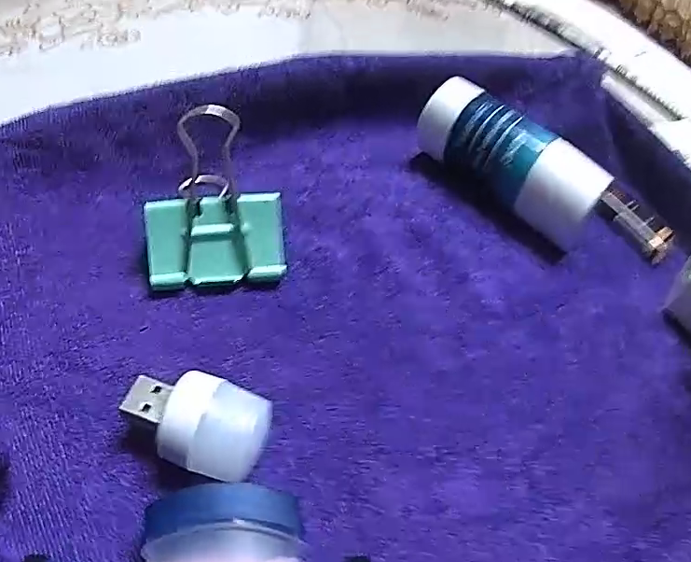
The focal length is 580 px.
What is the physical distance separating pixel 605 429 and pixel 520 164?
0.322ft

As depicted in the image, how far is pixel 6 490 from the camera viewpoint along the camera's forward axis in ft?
0.38

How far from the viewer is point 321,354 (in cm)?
16.5

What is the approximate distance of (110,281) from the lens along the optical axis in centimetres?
16.7

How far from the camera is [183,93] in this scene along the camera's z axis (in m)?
0.20

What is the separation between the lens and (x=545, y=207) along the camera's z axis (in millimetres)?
209

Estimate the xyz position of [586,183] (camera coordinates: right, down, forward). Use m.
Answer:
(0.091, -0.040, 0.201)

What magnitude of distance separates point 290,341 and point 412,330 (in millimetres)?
39

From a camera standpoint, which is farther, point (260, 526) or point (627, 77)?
point (627, 77)

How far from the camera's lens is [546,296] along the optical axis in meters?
0.20

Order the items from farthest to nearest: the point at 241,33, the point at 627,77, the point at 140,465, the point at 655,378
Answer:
the point at 627,77 > the point at 241,33 > the point at 655,378 > the point at 140,465

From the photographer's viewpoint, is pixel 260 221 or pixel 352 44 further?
pixel 352 44

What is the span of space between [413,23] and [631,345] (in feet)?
0.88

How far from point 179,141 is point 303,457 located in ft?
0.40

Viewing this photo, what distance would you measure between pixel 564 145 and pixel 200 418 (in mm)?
173

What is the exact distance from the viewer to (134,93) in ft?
0.62

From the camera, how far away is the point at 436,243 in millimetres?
207

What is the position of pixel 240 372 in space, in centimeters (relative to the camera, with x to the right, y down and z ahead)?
(-2.9, 2.5, 15.5)

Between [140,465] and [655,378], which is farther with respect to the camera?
[655,378]

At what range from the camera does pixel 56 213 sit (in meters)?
0.17

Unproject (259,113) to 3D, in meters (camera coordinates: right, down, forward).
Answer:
(-0.030, -0.066, 0.215)

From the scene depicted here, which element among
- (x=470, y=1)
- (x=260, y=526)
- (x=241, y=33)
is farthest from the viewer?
(x=470, y=1)
